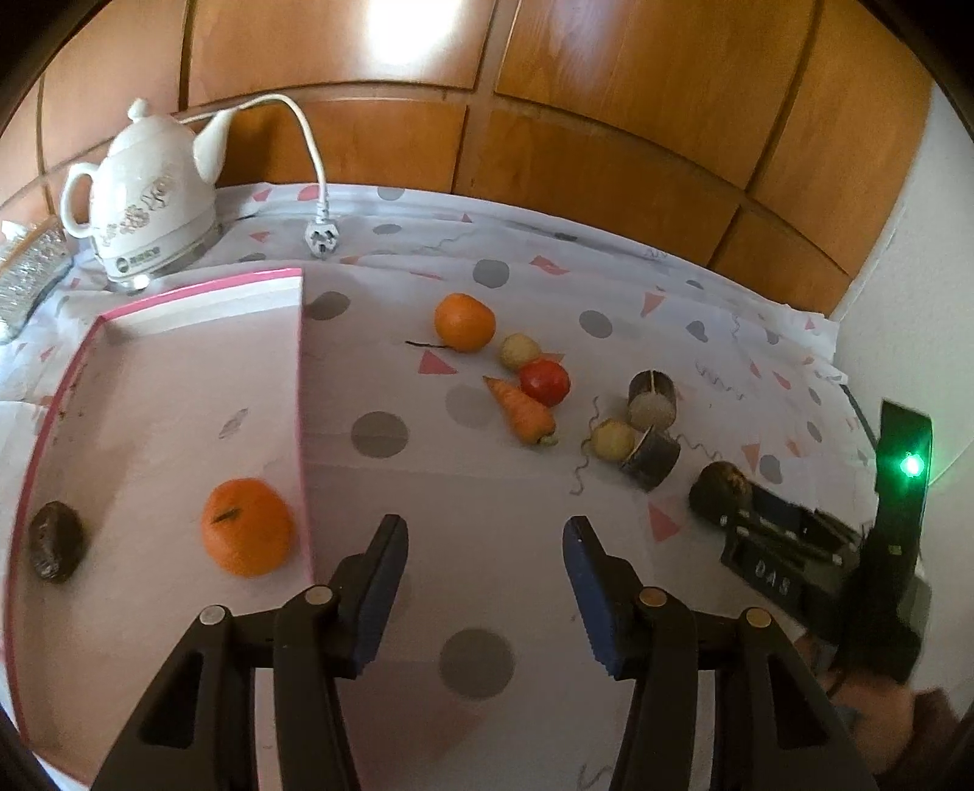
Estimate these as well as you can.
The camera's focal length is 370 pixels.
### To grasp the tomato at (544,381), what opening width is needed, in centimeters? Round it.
3

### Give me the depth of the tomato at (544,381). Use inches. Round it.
9

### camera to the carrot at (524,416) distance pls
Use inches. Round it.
8

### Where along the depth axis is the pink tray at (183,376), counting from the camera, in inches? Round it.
7

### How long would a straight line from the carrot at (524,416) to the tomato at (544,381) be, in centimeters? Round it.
3

